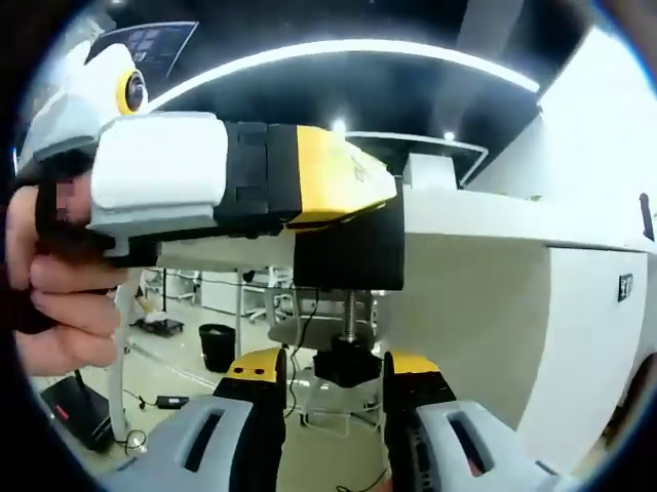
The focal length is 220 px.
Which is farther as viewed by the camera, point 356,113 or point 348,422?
point 356,113

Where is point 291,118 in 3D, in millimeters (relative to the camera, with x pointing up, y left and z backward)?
(1966, 724, -2824)

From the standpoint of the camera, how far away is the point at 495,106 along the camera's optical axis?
1.848 meters

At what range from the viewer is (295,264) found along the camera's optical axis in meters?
0.093

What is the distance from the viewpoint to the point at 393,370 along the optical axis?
3.18 inches

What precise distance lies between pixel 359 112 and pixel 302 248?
3199 mm

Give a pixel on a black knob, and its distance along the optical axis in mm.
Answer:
(347, 365), 96 mm

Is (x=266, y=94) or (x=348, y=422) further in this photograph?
(x=266, y=94)

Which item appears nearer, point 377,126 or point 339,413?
point 339,413

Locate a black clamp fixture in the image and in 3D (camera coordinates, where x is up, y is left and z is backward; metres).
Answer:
[345, 246], at (0.000, -0.003, -0.090)

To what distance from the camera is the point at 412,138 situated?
2826 millimetres

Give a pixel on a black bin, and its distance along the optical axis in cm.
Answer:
(218, 346), 111.6 cm

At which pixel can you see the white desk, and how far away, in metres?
(482,220), 0.090 metres

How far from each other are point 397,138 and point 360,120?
2.031ft

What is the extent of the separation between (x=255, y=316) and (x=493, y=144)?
4634 mm

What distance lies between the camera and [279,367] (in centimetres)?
8.4

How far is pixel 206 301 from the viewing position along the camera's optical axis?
276.4cm

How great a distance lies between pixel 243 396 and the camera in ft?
0.197

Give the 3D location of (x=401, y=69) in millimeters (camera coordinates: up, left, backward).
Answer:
(2053, -726, -1783)

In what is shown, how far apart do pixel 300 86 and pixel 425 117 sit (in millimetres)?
1780

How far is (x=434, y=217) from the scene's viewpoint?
0.093 meters
